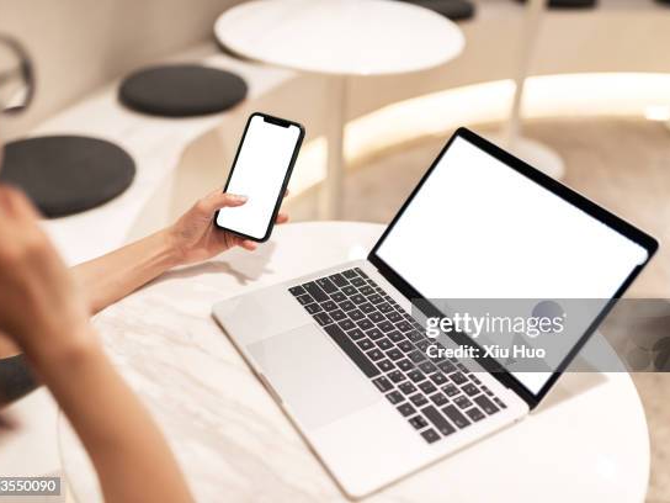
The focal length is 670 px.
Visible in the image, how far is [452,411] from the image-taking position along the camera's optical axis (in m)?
0.72

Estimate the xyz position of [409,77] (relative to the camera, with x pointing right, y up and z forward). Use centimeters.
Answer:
(33, 78, 301)

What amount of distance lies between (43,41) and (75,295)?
167 centimetres

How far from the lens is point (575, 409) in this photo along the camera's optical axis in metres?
0.77

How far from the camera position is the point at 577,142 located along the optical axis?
10.1 ft

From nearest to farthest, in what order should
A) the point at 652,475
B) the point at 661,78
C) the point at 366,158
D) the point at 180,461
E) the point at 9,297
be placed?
the point at 9,297 → the point at 180,461 → the point at 652,475 → the point at 366,158 → the point at 661,78

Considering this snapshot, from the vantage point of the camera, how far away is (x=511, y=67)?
10.6 ft

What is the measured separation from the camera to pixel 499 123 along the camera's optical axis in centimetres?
329

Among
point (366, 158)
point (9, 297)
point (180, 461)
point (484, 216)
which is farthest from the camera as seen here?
point (366, 158)

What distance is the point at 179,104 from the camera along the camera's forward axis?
1922 mm

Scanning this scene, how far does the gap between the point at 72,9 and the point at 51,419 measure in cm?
132

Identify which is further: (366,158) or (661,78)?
(661,78)

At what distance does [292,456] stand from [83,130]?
1454 millimetres

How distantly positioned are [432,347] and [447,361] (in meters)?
0.03

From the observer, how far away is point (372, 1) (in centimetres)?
188

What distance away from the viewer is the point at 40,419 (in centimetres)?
109

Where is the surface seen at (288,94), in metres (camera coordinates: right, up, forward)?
(-0.16, 0.55, 2.33)

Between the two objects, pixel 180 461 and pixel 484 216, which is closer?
pixel 180 461

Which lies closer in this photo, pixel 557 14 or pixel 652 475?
pixel 652 475

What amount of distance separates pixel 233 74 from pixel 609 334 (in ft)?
4.56

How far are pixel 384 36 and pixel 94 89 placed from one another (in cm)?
103

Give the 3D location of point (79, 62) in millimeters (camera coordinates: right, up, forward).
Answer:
(-772, 571, 2036)

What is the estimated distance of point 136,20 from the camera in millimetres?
2218
